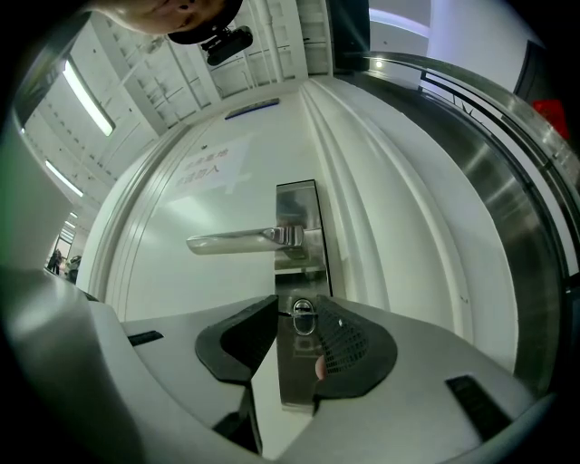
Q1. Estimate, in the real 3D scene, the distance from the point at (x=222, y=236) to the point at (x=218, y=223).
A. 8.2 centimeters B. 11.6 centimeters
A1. B.

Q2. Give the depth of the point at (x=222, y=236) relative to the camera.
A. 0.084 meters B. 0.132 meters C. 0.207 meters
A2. B.

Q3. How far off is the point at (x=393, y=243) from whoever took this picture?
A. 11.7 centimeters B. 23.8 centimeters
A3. A.

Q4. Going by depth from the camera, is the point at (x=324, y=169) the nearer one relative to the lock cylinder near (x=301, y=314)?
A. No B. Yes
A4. A.

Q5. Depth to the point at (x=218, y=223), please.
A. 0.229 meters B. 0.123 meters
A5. A.

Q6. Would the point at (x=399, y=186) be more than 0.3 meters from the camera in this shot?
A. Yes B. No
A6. B.

